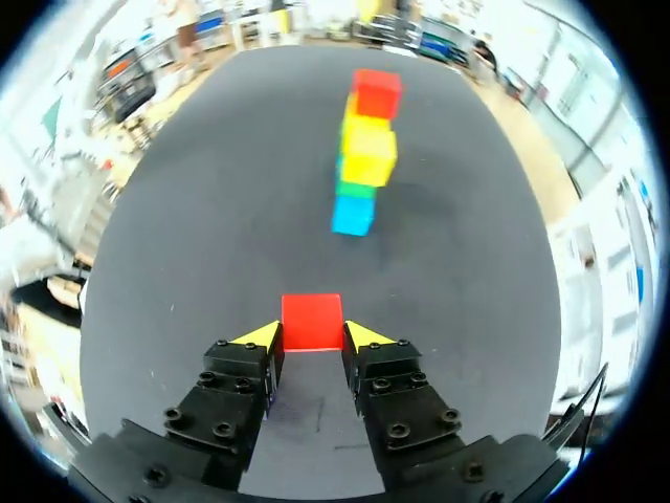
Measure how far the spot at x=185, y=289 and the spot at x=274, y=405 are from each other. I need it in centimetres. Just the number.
13.6
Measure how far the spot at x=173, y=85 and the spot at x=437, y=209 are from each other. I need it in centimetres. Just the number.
328.5
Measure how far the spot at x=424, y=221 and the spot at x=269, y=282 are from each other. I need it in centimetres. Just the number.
16.4
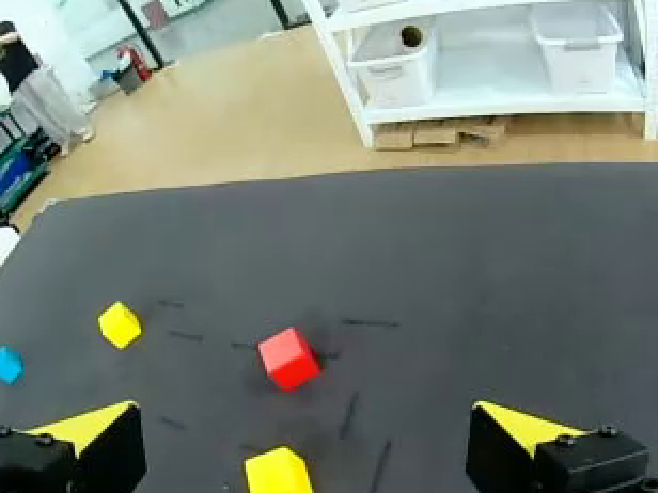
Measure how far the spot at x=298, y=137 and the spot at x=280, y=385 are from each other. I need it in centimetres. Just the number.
191.8
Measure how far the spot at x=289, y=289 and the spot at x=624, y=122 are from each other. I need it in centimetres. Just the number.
155.8
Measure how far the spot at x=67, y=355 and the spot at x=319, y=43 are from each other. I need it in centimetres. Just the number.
296.9
